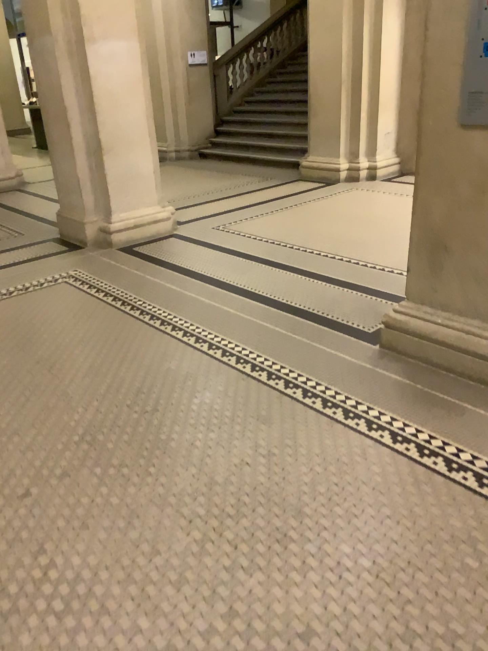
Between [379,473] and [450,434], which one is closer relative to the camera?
[379,473]

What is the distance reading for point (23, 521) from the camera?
6.47ft

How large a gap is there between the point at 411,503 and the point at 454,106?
1.68 meters

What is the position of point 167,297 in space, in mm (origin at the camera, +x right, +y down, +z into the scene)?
(-541, -150, 3898)

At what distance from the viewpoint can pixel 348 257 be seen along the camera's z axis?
4445mm

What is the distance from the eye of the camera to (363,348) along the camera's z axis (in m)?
3.01

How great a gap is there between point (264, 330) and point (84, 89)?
291 cm

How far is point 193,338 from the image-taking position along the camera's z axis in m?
3.26

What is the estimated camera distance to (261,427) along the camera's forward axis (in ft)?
7.98

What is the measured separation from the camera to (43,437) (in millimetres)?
2443

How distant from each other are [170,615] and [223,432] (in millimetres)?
908

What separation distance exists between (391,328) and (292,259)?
5.54 feet

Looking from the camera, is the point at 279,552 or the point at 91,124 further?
the point at 91,124

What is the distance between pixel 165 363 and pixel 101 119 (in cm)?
293

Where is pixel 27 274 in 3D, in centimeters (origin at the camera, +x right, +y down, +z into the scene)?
(-180, -37, 453)

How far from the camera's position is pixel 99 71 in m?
4.78

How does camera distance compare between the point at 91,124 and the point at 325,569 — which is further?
the point at 91,124

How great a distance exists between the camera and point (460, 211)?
251 centimetres

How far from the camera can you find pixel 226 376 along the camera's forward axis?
112 inches

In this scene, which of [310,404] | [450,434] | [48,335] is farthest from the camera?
[48,335]

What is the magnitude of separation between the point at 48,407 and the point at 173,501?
98 cm

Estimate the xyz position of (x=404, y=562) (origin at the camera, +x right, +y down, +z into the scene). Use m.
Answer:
(0.51, 0.77, 1.72)

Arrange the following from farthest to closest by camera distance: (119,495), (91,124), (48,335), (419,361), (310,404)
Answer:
(91,124) → (48,335) → (419,361) → (310,404) → (119,495)
